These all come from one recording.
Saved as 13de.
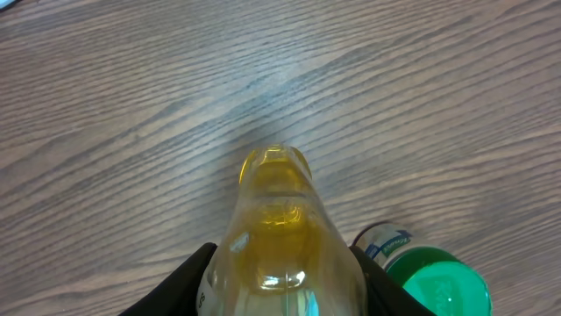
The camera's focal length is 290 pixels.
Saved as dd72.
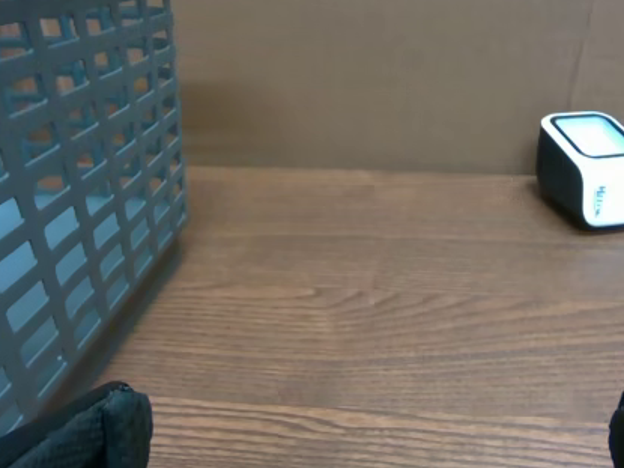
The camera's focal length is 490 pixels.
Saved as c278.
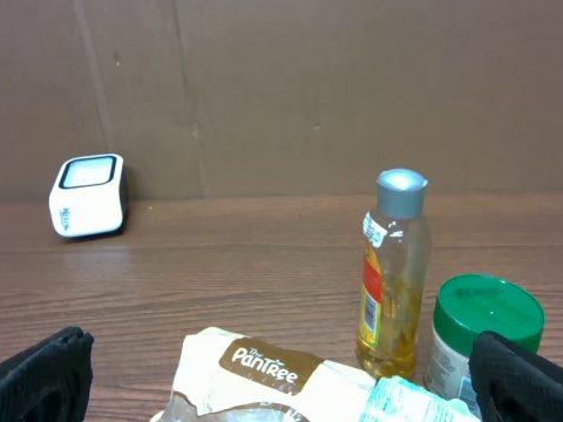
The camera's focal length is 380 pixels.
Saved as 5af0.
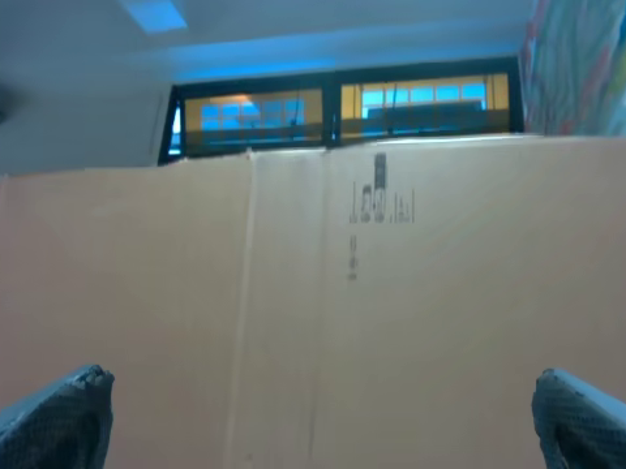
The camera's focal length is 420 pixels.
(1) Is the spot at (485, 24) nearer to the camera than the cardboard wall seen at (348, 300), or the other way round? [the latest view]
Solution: the cardboard wall seen at (348, 300)
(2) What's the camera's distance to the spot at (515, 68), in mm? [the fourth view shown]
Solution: 2462 millimeters
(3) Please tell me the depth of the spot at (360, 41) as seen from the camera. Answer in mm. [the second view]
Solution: 555 millimeters
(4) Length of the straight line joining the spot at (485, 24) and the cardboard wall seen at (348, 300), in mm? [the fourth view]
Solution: 2282 millimeters
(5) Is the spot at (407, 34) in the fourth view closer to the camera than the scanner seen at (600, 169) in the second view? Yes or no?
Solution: no
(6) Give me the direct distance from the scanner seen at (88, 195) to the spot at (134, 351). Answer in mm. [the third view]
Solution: 259 millimeters
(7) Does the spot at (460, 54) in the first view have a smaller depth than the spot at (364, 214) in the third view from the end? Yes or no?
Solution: yes
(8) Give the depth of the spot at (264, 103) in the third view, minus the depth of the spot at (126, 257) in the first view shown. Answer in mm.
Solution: 332 millimeters
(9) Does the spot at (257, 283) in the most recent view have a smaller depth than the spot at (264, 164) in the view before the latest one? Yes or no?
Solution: no
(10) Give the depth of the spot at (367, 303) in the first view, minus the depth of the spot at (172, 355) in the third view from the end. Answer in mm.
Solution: -283 millimeters
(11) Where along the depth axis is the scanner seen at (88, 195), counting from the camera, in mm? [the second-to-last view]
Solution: 515 millimeters
